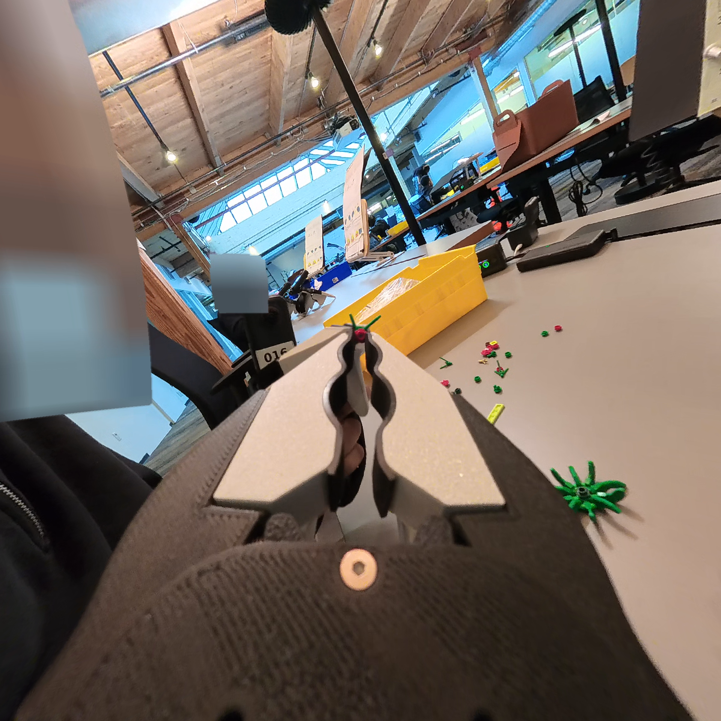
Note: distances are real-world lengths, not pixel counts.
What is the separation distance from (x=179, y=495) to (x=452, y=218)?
374.3 cm

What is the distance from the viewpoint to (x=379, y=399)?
106mm

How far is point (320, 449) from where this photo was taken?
2.98 inches

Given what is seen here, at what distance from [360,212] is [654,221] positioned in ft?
3.49

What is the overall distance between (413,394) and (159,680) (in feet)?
0.25

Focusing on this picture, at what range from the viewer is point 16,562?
0.596 feet

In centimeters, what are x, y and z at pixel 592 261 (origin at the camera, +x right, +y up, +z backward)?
(36.4, 15.5, -47.6)

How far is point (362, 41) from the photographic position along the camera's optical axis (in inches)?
173.26

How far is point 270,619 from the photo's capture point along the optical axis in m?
0.04

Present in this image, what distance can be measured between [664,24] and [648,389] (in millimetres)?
392

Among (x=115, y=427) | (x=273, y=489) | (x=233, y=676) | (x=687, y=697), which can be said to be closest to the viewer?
(x=233, y=676)

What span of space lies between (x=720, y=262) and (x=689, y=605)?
0.36 meters

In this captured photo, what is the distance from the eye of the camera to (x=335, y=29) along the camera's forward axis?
4.20 m

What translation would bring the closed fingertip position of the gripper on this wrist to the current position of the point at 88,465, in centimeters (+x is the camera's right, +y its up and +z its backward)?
(-23.0, -10.3, -10.3)

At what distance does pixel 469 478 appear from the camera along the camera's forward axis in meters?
0.07

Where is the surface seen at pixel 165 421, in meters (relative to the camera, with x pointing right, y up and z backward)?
(-3.016, -0.943, -4.677)

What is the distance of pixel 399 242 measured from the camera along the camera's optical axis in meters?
4.59

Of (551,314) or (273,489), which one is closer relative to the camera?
(273,489)

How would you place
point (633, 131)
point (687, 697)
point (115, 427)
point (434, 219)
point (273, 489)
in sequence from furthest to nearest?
1. point (115, 427)
2. point (434, 219)
3. point (633, 131)
4. point (687, 697)
5. point (273, 489)

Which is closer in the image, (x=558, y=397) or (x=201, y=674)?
(x=201, y=674)

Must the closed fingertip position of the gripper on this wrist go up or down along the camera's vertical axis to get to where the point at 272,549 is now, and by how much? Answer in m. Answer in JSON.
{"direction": "down", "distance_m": 0.047}

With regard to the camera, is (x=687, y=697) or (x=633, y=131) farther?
(x=633, y=131)

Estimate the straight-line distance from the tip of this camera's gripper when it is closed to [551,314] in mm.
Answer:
365

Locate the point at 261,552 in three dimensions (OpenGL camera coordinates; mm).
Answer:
(-17, -33, -52)

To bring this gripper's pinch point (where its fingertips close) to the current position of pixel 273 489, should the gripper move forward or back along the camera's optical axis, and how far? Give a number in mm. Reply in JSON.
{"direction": "back", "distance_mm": 86}

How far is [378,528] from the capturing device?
264mm

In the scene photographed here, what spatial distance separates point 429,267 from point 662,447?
22.40 inches
